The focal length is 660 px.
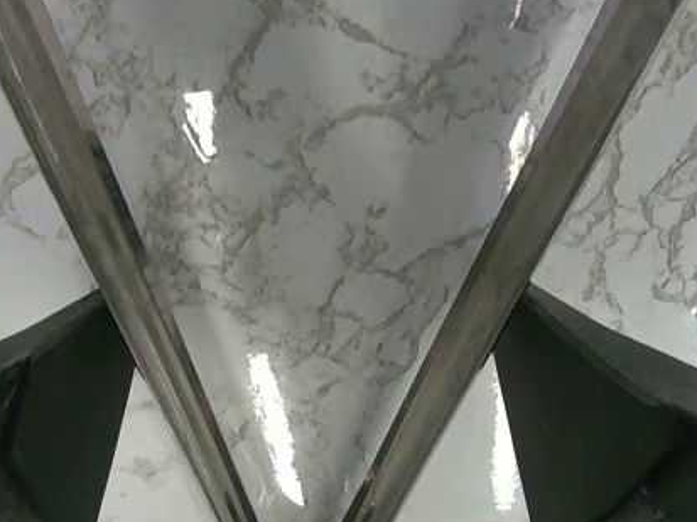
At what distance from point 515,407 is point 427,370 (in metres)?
0.033

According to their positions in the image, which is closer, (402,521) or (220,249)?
(220,249)

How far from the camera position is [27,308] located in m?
0.152

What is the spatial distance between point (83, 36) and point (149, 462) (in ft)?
0.381

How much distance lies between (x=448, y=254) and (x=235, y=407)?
0.069 metres

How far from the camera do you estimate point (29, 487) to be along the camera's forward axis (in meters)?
0.094

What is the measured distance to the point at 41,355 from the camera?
0.318 feet

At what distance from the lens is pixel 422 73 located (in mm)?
125

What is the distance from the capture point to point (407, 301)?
0.509 ft

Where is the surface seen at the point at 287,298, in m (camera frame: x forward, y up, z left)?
(0.153, -0.008, 0.014)

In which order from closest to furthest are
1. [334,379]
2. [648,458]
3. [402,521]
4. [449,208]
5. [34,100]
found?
[648,458], [34,100], [449,208], [334,379], [402,521]

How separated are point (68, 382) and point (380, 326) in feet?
0.244

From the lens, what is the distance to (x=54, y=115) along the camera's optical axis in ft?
0.403

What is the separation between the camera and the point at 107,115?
127 millimetres

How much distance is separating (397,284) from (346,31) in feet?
0.193

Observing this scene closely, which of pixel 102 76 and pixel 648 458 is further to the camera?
pixel 102 76

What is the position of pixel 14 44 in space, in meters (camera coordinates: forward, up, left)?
(0.115, 0.039, 0.061)

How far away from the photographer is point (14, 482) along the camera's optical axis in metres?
0.089

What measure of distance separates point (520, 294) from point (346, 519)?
99 millimetres

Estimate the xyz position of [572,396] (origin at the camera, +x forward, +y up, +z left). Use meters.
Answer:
(0.105, -0.021, -0.034)

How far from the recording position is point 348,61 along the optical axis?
12.3cm

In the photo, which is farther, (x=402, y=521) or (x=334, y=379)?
(x=402, y=521)

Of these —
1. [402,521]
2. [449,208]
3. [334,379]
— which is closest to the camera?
[449,208]
